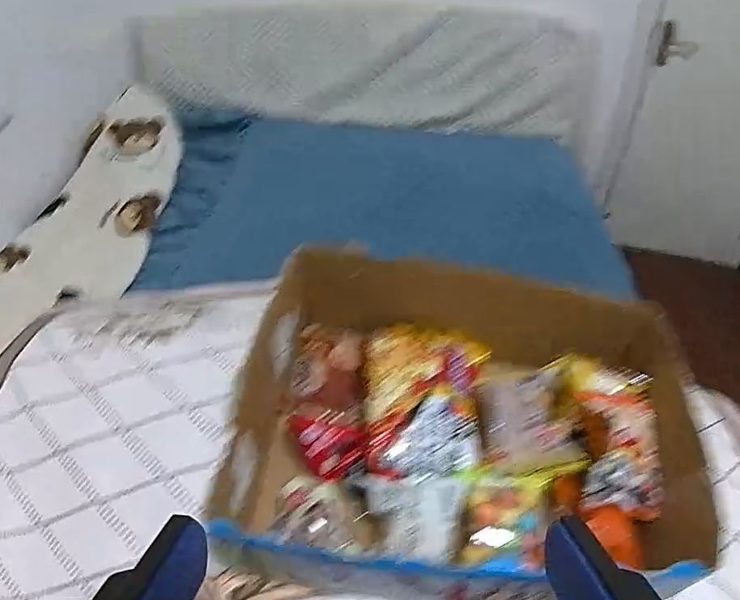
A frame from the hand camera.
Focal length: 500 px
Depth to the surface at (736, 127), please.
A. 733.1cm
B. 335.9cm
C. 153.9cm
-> C.
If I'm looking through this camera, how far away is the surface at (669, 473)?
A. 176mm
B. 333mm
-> B.
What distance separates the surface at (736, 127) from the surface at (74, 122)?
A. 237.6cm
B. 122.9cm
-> A.
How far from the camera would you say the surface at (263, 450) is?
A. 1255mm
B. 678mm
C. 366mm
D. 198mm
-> C.
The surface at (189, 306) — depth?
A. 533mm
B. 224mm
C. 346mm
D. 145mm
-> A.
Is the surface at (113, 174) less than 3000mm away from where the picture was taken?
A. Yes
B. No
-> A.
